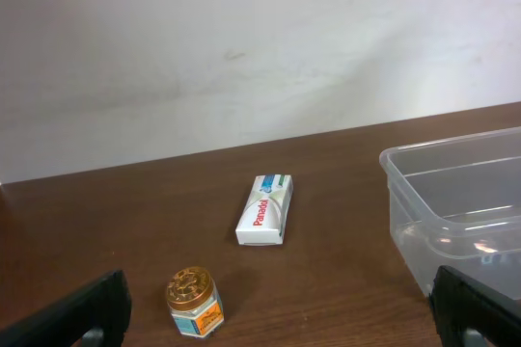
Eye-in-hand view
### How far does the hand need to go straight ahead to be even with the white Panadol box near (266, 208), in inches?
9.9 in

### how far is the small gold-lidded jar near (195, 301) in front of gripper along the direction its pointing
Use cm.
10.7 cm

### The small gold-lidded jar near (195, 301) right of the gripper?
Nope

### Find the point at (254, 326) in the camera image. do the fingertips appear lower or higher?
Higher

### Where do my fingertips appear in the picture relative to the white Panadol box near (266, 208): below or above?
Below

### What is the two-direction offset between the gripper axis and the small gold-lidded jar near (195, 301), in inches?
2.7 in left and 5.0 in down

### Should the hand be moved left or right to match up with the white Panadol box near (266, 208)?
Left

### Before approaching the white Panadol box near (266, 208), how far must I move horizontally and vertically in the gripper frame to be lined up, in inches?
0.8 in left and 5.2 in down

